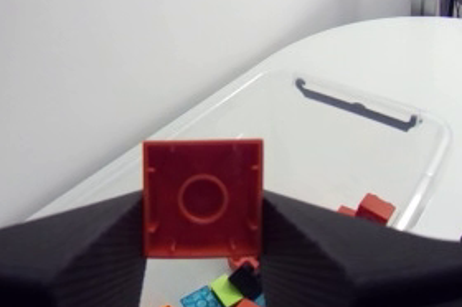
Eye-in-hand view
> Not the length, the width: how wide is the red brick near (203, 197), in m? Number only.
0.031
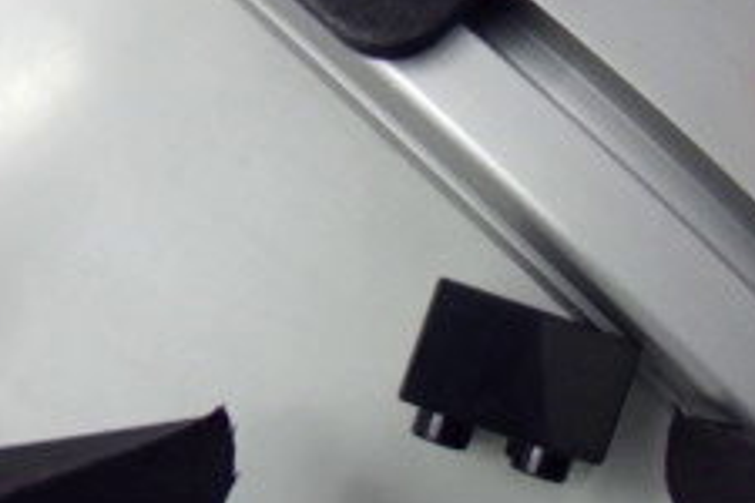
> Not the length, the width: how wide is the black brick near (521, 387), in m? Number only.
0.019
